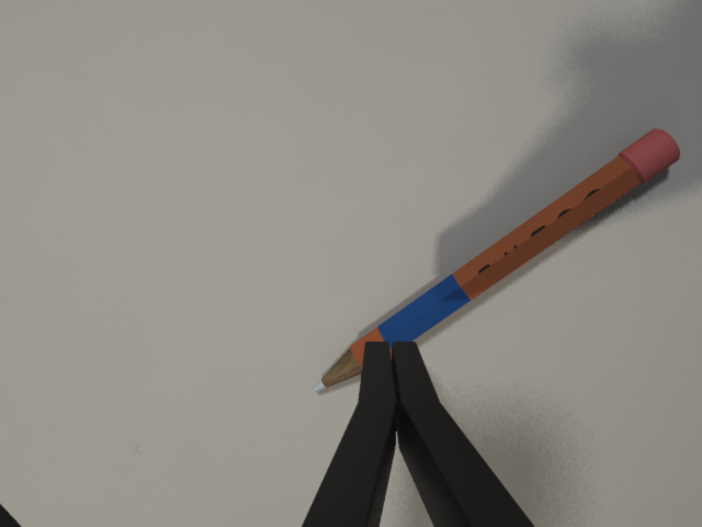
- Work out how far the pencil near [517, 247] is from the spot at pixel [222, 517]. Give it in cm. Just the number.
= 13.1
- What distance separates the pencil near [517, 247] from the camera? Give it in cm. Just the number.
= 14.9
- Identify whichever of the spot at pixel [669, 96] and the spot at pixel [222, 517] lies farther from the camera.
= spot at pixel [222, 517]
